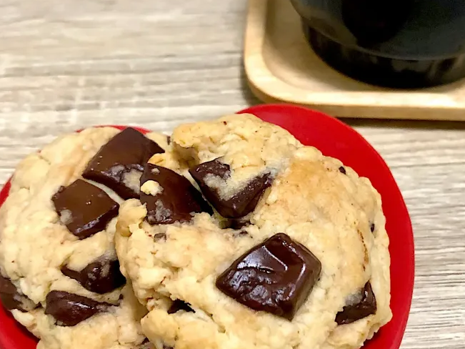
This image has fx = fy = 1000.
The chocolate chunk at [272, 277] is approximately 2.6 cm in width.
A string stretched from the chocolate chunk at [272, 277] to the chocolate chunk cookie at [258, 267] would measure 0.4 cm.
